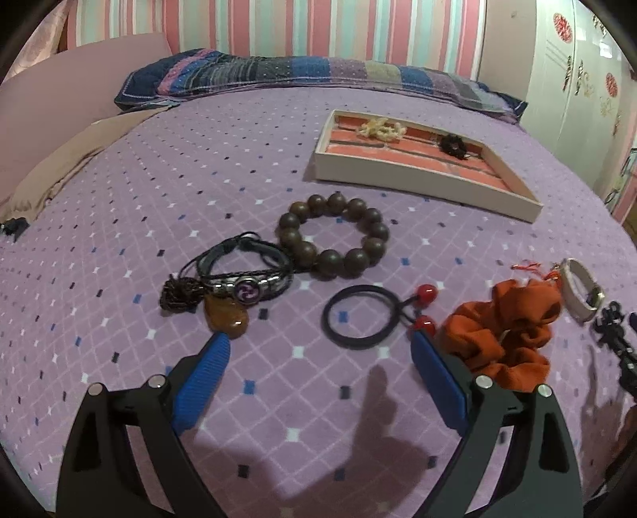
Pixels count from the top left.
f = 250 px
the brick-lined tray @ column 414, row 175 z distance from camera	0.25 m
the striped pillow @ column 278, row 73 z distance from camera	0.82 m
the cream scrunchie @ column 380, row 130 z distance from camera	0.38 m
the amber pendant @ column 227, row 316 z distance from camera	0.14 m
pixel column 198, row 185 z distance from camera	0.27 m
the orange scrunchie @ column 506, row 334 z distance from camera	0.11 m
